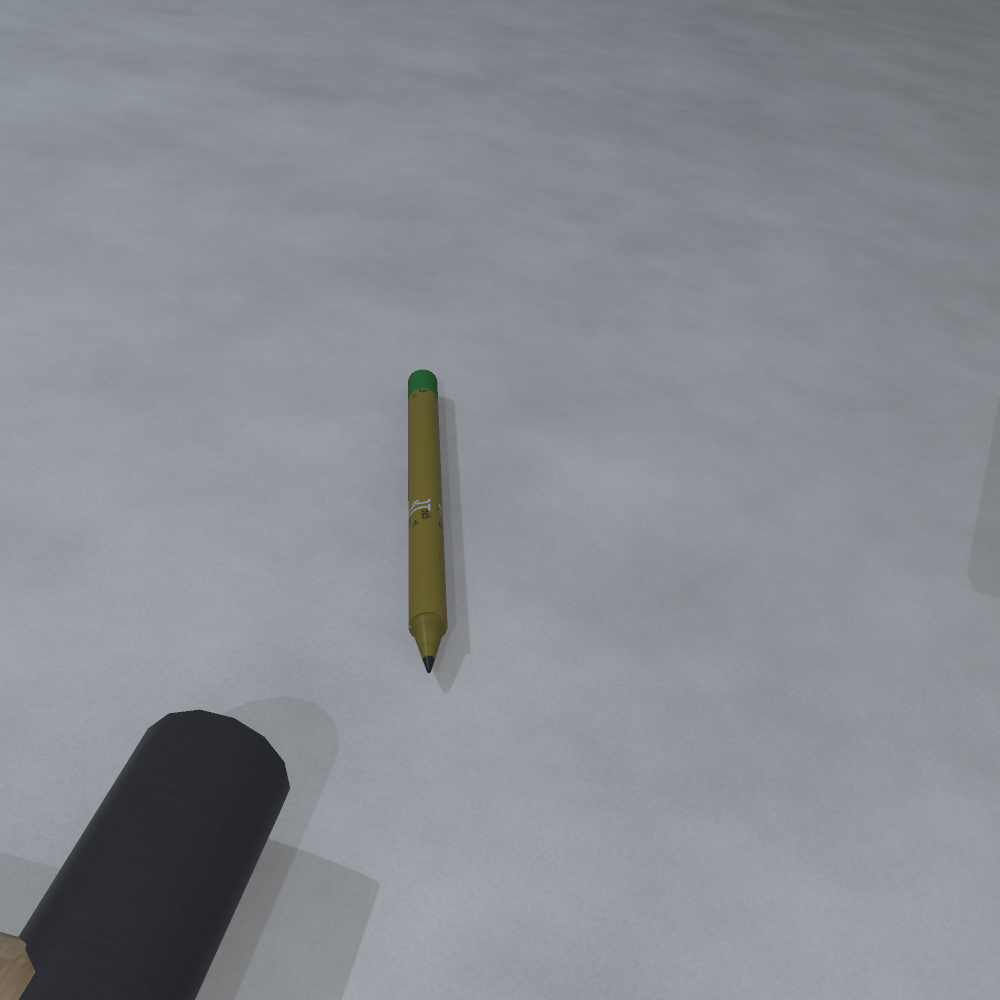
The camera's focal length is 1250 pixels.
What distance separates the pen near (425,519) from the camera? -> 11.7 in
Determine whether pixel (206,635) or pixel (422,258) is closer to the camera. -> pixel (206,635)
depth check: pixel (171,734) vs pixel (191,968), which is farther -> pixel (171,734)
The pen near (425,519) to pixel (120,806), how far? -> 4.7 in
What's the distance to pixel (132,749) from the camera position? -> 9.2 in
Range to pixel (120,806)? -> 7.5 in
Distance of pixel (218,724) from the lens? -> 8.1 in
